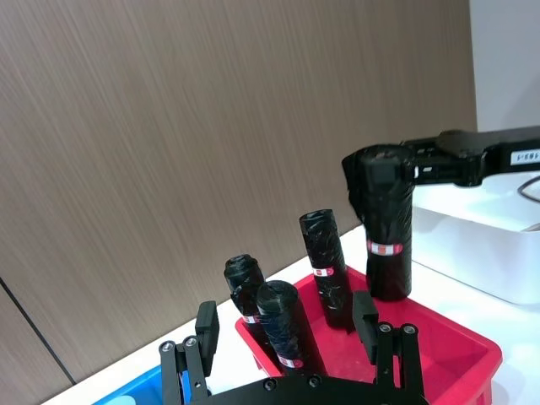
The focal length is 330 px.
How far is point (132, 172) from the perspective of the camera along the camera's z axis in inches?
19.61

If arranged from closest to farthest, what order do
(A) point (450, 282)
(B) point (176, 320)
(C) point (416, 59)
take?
(A) point (450, 282) → (B) point (176, 320) → (C) point (416, 59)

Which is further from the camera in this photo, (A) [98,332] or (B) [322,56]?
(B) [322,56]

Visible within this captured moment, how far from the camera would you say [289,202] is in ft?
2.07

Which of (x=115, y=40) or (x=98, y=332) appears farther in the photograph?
(x=98, y=332)

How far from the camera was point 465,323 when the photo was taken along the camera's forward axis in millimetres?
407

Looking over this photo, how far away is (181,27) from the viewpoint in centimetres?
49.0

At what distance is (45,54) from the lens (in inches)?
16.77

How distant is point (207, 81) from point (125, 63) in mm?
119

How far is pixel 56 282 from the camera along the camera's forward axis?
1.568ft

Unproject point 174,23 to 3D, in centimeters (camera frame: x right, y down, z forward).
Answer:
(-14.3, -25.7, 48.6)

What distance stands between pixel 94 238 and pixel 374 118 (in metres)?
0.56

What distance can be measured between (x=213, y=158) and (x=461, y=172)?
1.269 feet

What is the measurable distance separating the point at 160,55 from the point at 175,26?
48 millimetres

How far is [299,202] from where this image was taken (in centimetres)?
64.0

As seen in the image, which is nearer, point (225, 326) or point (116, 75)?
point (116, 75)

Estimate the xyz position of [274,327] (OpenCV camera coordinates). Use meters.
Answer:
(0.003, 0.116, 0.295)

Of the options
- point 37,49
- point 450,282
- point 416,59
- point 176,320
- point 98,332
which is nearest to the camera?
point 37,49

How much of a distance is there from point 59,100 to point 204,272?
33.9cm

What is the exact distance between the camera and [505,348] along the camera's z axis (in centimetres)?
36.2

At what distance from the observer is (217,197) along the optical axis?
1.850ft

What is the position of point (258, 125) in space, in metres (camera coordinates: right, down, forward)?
(-0.022, -0.125, 0.574)

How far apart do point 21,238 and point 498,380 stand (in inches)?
23.52
